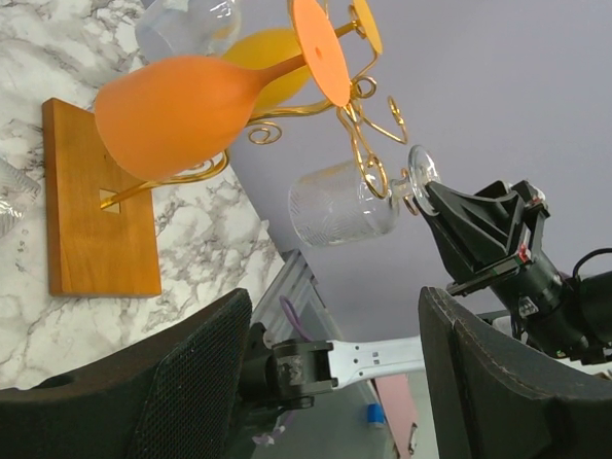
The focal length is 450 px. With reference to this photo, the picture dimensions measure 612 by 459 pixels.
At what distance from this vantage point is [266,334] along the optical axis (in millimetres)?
727

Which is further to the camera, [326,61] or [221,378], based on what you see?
[326,61]

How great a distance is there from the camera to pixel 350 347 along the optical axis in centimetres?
58.8

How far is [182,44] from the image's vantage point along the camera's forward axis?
1.386 ft

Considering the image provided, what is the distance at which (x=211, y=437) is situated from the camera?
10.8 cm

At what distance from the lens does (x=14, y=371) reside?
41.5 centimetres

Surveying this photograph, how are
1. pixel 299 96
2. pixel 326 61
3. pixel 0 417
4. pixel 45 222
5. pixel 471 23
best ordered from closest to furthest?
pixel 0 417
pixel 326 61
pixel 45 222
pixel 471 23
pixel 299 96

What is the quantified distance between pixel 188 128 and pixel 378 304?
67.2cm

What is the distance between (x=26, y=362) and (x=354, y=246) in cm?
56.4

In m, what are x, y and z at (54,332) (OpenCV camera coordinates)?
(-0.241, 0.100, 0.453)

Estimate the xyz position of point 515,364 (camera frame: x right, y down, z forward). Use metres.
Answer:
(0.039, 0.025, 0.077)

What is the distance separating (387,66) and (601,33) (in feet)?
0.98

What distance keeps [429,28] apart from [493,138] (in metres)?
0.19

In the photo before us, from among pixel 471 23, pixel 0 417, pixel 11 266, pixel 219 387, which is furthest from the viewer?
pixel 471 23

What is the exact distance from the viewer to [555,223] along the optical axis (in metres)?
0.71

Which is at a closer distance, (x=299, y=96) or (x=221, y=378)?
(x=221, y=378)

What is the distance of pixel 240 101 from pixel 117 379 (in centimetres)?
27.1

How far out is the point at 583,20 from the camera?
567 millimetres

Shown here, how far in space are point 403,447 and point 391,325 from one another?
379 millimetres

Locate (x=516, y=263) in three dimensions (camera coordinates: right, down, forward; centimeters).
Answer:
(16.3, 2.7, 32.7)

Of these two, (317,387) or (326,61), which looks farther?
(317,387)

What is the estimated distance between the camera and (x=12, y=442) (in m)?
0.05

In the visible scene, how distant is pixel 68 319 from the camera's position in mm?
470
